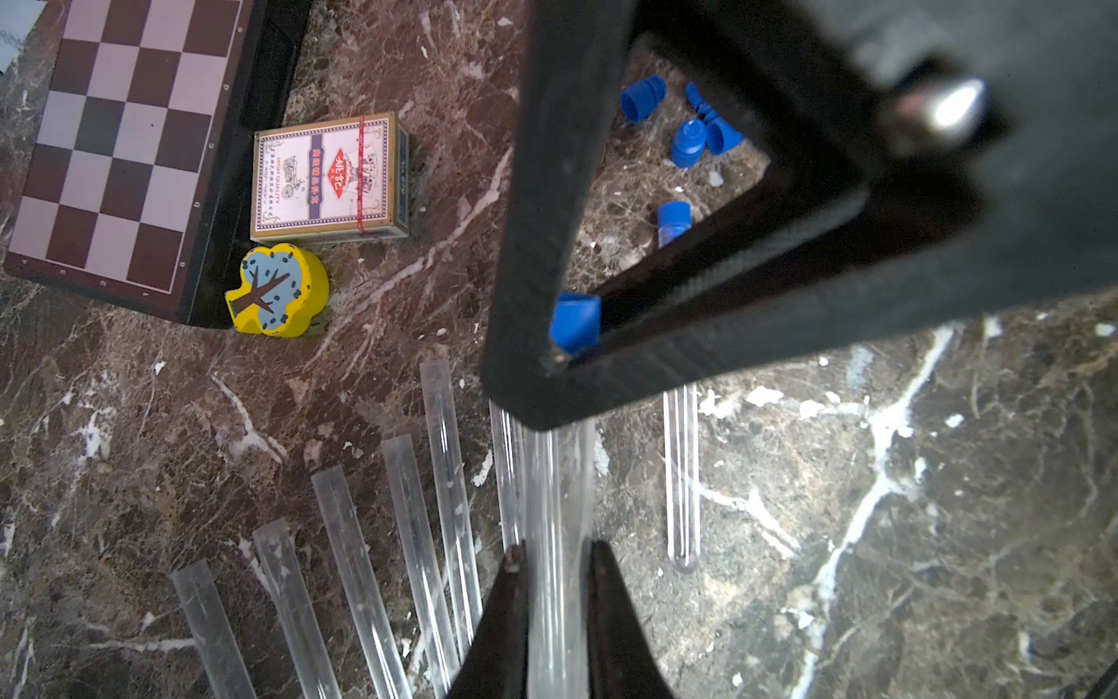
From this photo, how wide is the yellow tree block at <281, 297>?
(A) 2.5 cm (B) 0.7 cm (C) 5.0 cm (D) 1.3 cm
C
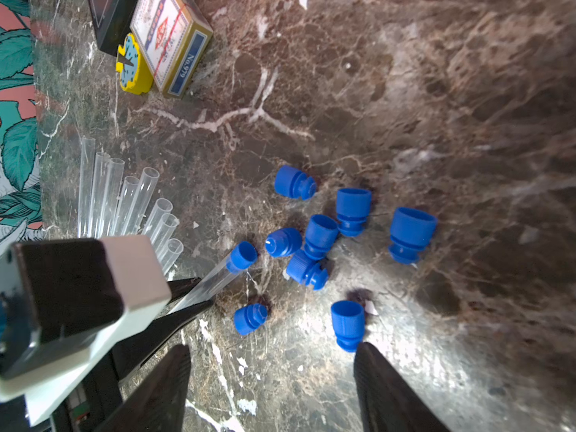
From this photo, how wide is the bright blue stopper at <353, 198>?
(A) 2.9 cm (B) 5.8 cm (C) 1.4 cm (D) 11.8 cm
C
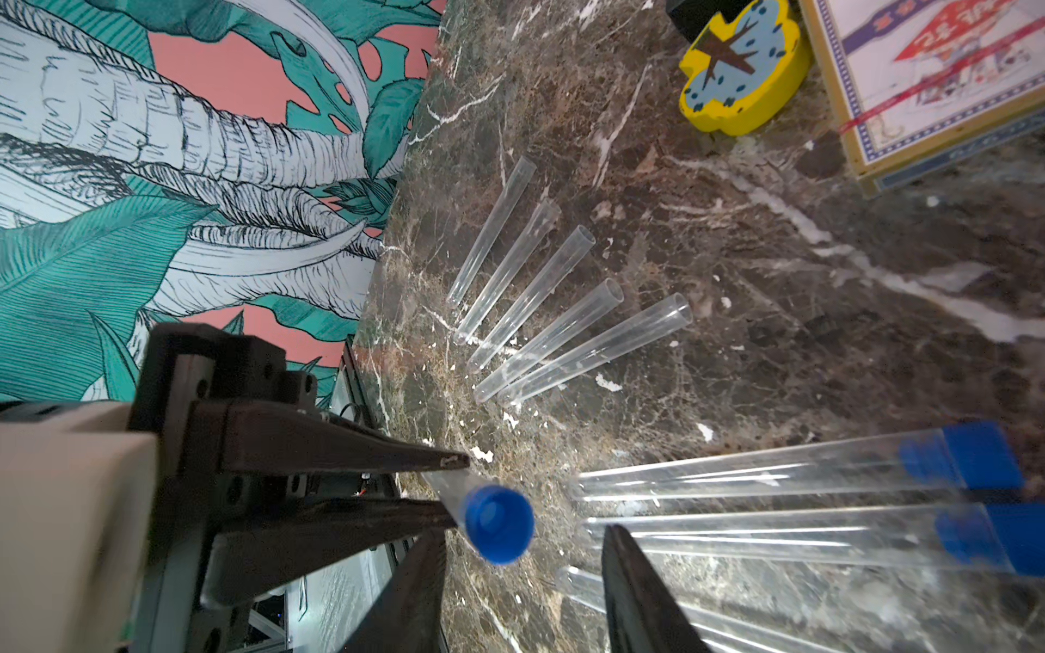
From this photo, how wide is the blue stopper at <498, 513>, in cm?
1.7 cm
